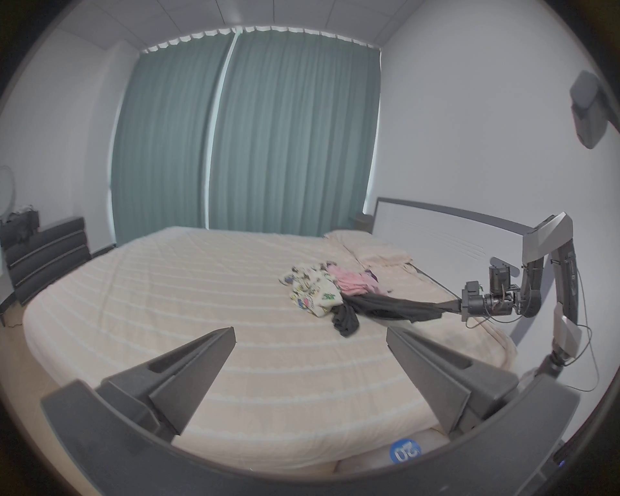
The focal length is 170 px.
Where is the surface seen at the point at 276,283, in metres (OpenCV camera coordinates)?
(-0.142, 0.153, 0.718)

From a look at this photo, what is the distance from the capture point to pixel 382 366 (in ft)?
1.19

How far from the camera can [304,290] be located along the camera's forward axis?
2.078 feet

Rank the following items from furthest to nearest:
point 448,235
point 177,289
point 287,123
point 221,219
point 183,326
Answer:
point 221,219 → point 287,123 → point 448,235 → point 177,289 → point 183,326

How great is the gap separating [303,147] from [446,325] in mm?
1846

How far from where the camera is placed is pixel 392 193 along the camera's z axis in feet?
4.46

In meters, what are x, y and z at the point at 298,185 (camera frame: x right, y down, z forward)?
(-0.112, -0.671, 1.728)

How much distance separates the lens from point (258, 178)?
164.5 centimetres

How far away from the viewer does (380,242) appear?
4.154ft

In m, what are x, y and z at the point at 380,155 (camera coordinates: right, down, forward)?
(0.754, -0.979, 1.558)

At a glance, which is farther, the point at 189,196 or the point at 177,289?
the point at 189,196

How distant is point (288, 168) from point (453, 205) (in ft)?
4.91

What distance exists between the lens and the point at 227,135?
4.740 ft

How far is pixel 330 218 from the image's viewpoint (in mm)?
1930

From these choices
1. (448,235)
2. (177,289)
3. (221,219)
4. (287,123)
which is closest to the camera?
(177,289)

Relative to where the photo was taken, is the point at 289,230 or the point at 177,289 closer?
the point at 177,289

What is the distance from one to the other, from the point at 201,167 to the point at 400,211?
6.457 feet

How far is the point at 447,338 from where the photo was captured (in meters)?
0.44

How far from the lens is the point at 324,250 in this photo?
1.20 metres

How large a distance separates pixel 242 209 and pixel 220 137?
82.2 cm

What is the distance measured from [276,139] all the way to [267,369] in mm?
1866

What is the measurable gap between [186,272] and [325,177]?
158.8 cm

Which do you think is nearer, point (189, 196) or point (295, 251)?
point (295, 251)
